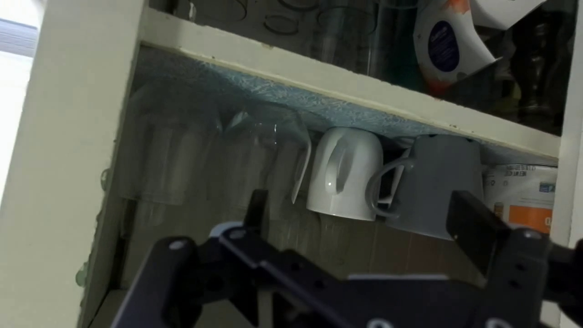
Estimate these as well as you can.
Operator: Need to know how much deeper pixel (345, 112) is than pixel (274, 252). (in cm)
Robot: About 21.3 centimeters further away.
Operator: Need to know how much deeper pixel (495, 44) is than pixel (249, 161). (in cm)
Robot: About 11.2 centimeters further away.
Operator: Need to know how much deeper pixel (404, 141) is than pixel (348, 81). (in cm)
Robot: About 13.1 centimeters further away.
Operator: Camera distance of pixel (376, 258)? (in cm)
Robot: I'd say 63.2 centimeters.
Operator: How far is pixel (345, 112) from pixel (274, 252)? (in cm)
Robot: I get 23.2 centimeters.
